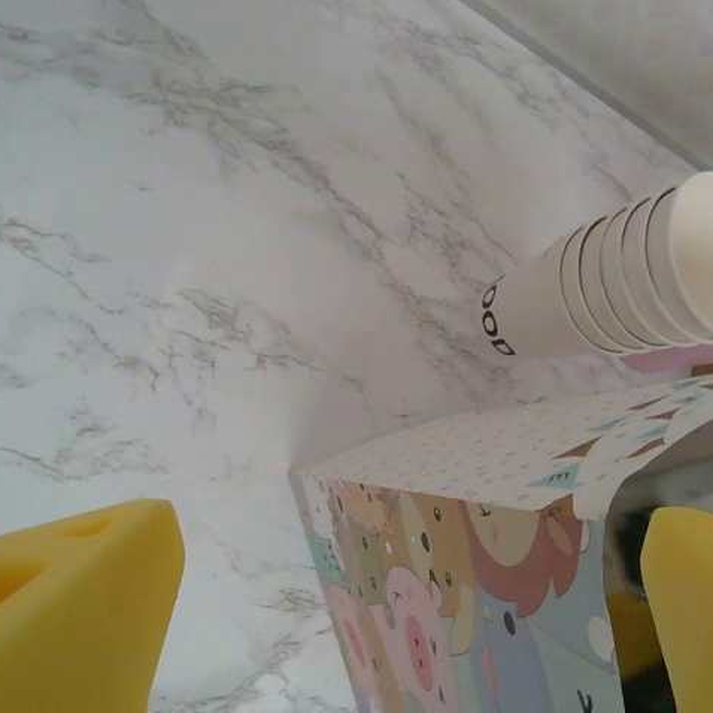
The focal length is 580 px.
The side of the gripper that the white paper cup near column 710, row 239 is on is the right.
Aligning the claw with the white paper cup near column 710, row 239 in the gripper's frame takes 6.3 inches right and 1.1 inches down.
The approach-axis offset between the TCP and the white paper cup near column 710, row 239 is 9.5 inches.
